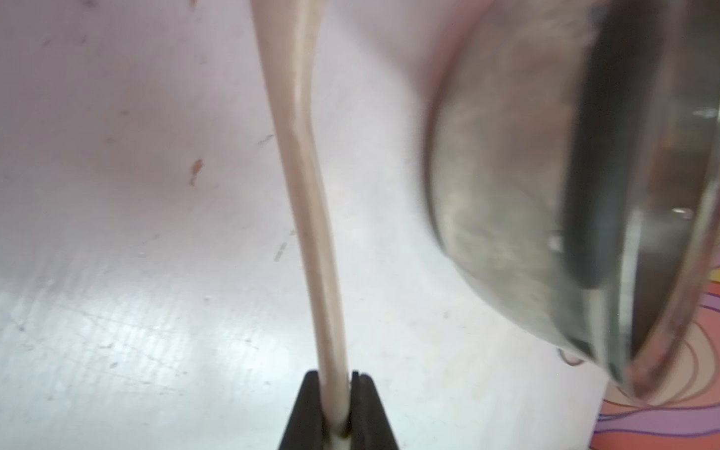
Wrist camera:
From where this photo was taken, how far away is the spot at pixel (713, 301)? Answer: 25.0 inches
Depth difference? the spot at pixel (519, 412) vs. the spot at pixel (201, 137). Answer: 10.9 inches
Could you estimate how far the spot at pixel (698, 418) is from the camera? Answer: 24.1 inches
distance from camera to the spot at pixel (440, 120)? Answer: 8.1 inches
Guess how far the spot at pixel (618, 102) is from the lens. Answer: 3.5 inches
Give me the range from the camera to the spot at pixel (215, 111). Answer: 5.4 inches
